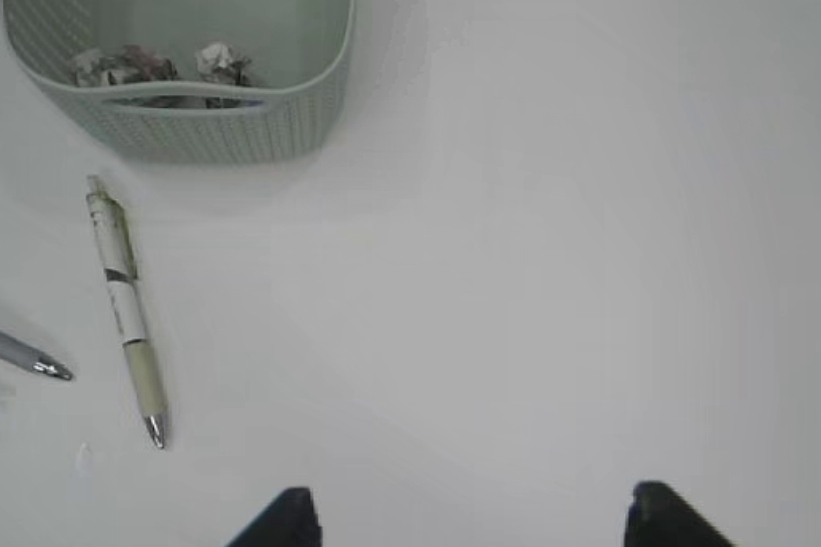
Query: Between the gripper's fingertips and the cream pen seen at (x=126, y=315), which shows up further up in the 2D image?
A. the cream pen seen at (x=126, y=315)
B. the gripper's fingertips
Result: A
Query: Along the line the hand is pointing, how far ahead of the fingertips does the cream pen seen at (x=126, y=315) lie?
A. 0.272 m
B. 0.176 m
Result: A
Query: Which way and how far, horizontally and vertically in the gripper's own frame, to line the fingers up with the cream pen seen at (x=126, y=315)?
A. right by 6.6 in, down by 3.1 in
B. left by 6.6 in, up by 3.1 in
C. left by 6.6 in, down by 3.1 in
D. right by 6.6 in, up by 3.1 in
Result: C
